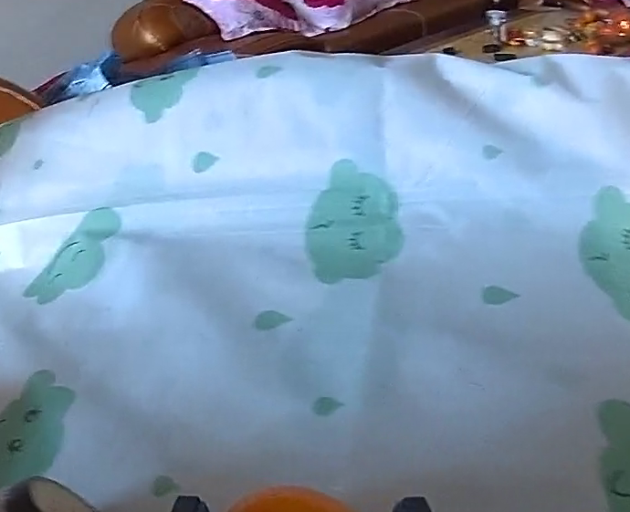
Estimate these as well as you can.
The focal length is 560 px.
Input: How much farther from the camera is the spot at pixel (319, 184) than the spot at pixel (556, 204)? I need it in centimeters.
Output: 3.9
Input: Does the spot at pixel (336, 298) appear closer to the camera than the spot at pixel (254, 506) in this picture? Write 1 for yes and 0 for no.
Output: 0
Input: What is the depth value of the spot at pixel (217, 175)? I need it in centimeters.
Output: 28.2
Input: Estimate how far from the lens the spot at pixel (192, 503) is. I need it in centimeters.
Output: 10.6
